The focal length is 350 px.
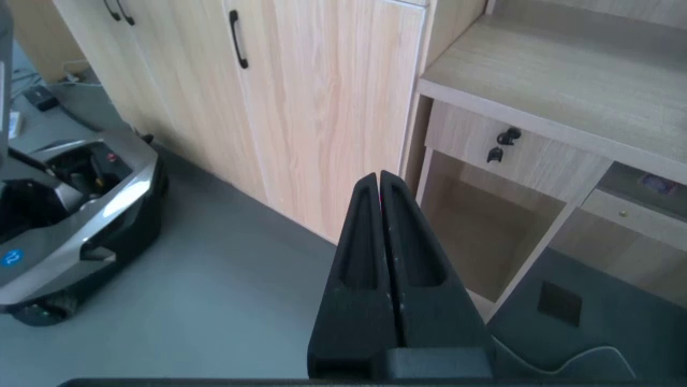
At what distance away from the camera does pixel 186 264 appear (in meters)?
0.973

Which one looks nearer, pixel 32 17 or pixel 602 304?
pixel 602 304

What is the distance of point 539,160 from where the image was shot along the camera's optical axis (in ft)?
1.790

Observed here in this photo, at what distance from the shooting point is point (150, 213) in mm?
936

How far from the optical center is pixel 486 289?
2.865 feet

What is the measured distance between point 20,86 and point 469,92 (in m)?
1.688

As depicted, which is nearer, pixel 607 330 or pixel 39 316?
pixel 39 316

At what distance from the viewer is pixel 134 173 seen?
896 millimetres

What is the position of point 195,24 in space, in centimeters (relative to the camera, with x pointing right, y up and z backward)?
(-30.4, 35.3, -71.0)

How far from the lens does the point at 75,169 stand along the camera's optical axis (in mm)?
937

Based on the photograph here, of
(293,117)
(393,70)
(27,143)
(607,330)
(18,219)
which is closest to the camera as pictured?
(393,70)

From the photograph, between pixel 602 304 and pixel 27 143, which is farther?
pixel 27 143

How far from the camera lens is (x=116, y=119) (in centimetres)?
126.3

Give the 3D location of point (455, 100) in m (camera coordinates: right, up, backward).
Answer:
(0.166, 0.148, -0.536)

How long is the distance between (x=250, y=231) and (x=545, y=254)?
90.6cm

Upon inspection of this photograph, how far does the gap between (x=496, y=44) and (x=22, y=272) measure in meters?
1.047

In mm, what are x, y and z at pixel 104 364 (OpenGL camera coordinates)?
(-568, -391, -822)

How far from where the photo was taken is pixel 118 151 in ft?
3.086

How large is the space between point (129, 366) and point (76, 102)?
40.80 inches

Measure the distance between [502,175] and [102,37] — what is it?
1.032 meters

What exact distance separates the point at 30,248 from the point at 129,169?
0.882ft

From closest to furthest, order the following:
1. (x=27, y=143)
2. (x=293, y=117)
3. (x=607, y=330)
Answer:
(x=293, y=117), (x=607, y=330), (x=27, y=143)

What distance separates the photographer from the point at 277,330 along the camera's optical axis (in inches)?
34.27
